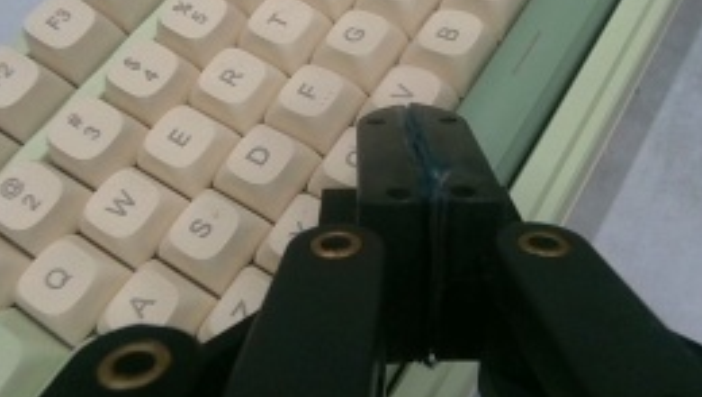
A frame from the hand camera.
What's the front-to-back distance from the point at (392, 330) to the point at (28, 155), relative to the camera? Tell me briefly.

It's 51 millimeters farther away.

What is the depth value of the keyboard at (209, 101)? Tell me briefly.

About 134 millimeters.

Does the point at (271, 198) appear closer to the camera than the point at (271, 309) in this picture?

No.

Say the depth of the point at (120, 128). Tell me briefly.

Around 131 millimeters.

Estimate the true distance between the keyboard at (209, 101) and the point at (392, 330). Tell me briefly.

That's roughly 74 millimeters.

in the picture how much farther away the point at (352, 55) is than the point at (222, 309)
Tell me briefly.

Roughly 23 millimeters.

